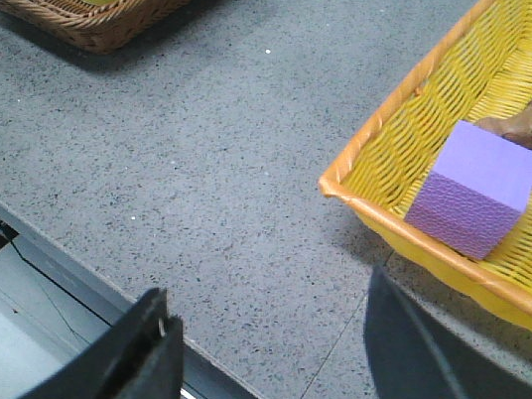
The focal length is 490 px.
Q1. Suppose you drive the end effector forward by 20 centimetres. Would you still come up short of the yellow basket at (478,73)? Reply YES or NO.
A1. YES.

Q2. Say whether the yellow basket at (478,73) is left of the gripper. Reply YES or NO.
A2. NO.

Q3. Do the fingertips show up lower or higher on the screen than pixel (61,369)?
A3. Higher.

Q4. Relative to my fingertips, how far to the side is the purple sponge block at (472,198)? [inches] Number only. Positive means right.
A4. 5.1

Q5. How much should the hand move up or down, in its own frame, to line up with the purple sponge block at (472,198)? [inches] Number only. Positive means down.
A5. 1.8

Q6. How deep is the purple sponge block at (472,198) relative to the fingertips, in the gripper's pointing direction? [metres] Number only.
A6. 0.192

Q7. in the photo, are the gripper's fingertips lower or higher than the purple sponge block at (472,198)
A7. Lower.

